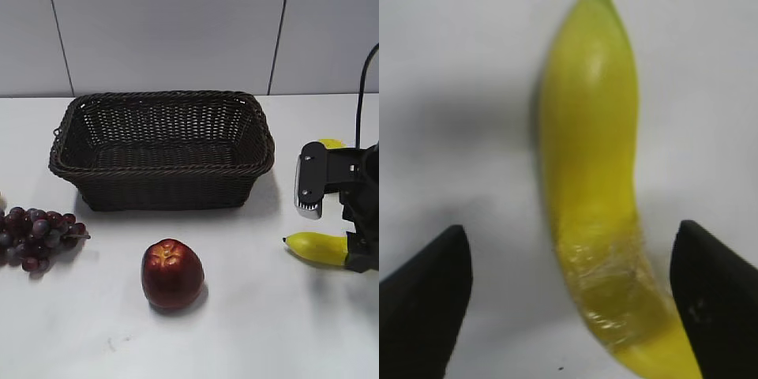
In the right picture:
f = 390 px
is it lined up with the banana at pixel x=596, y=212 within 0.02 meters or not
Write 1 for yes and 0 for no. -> 1
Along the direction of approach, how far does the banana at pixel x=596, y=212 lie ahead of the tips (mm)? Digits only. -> 17
